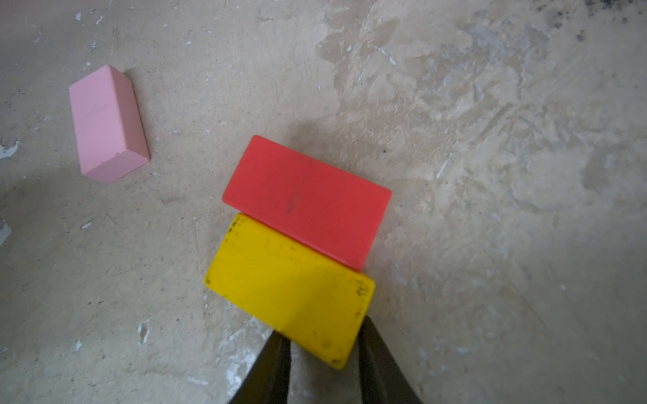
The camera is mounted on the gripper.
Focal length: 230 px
**Looking at this photo, what's the depth of the red block at [324, 206]?
Options: 13.8 centimetres | 3.0 centimetres | 4.9 centimetres | 8.3 centimetres**
8.3 centimetres

**The yellow block at [308, 296], length end to end?
Options: 5.7 centimetres | 3.1 centimetres**
5.7 centimetres

**Let me know the length of the pink block at [111, 140].
Options: 3.8 centimetres | 6.3 centimetres | 2.3 centimetres | 10.3 centimetres**
6.3 centimetres

